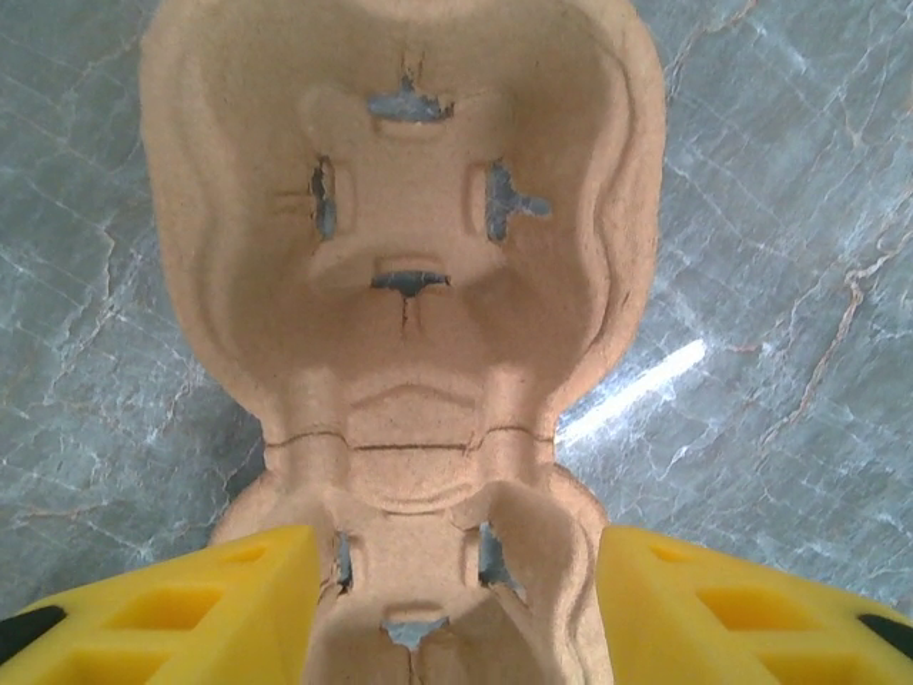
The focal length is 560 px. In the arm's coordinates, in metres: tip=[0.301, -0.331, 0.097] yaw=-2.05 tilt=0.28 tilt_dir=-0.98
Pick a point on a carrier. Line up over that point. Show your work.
Carrier: pixel (407, 214)
Where the gripper would land: (422, 401)
Error right in the image ≈ -0.004 m
Error up in the image ≈ 0.057 m
Image right, in the arm's axes = (cos(yaw), sin(yaw)) = (cos(-2.05), sin(-2.05)) = (-0.461, -0.887)
Image up, in the arm's axes = (-sin(yaw), cos(yaw)) = (0.887, -0.461)
Move = error right · image right + error up · image up = -0.004 · (-0.461, -0.887) + 0.057 · (0.887, -0.461) = (0.052, -0.023) m
Goal = tip + move = (0.301, -0.331) + (0.052, -0.023) = (0.353, -0.354) m
Distance to move = √(0.052² + (-0.023)²) = 0.057 m
Lined up before the move (within 0.02 m)? 0.057 ≥ 0.02, so no
